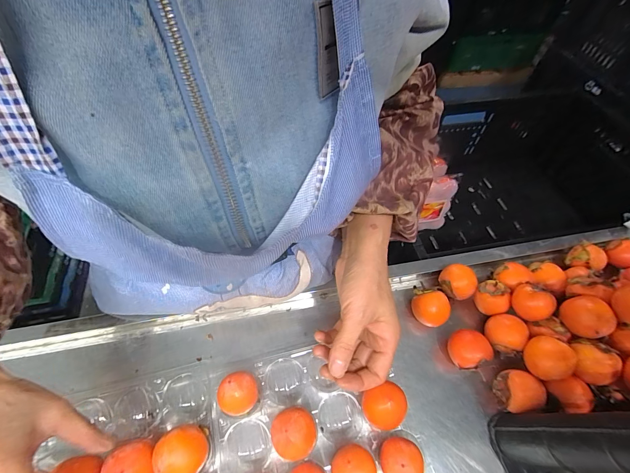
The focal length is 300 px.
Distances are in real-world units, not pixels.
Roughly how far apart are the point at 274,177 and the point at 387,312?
15.3 cm

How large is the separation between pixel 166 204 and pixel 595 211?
39.10 inches

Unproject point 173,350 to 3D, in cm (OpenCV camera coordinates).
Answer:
(-17.1, 13.8, 36.6)

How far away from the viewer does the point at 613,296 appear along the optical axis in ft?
1.084

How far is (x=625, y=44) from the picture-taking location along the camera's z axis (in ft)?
2.182

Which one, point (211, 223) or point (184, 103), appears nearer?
point (184, 103)

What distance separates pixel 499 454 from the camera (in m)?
0.312

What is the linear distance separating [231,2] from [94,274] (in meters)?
0.329

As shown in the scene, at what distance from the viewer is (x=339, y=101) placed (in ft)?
0.615

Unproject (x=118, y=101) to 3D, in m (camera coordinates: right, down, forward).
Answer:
(-0.092, -0.063, 0.142)

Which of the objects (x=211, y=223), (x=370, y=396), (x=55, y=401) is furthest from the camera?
(x=370, y=396)

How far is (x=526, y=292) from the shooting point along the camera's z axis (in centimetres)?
34.9

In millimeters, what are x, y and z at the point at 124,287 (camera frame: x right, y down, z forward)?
(-198, 53, 316)

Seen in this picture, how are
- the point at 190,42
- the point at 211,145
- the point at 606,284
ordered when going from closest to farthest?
the point at 190,42 < the point at 211,145 < the point at 606,284

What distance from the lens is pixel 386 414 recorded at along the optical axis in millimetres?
291

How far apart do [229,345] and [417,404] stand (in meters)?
0.227

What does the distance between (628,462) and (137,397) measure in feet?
1.361

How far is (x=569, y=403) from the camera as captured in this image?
0.304m

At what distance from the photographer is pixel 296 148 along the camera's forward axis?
180 millimetres

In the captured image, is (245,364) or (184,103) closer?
(184,103)

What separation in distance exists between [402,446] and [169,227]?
275 millimetres

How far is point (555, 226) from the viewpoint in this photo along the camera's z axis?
0.764m

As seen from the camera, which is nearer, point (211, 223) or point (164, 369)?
point (211, 223)
